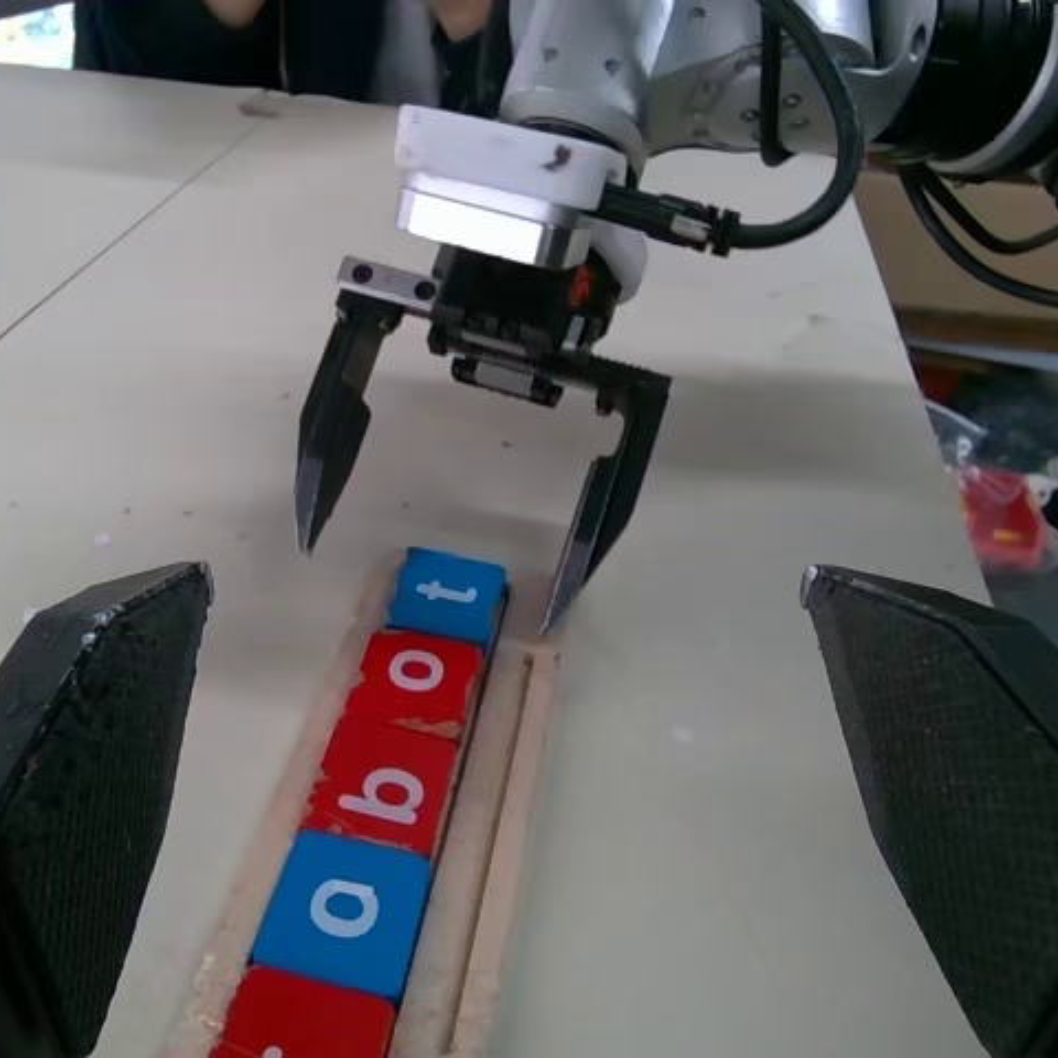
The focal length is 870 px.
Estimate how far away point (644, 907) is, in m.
0.188
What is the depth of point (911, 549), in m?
0.286
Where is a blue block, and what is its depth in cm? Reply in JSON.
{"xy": [344, 913], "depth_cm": 17.6}
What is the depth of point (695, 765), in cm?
21.6
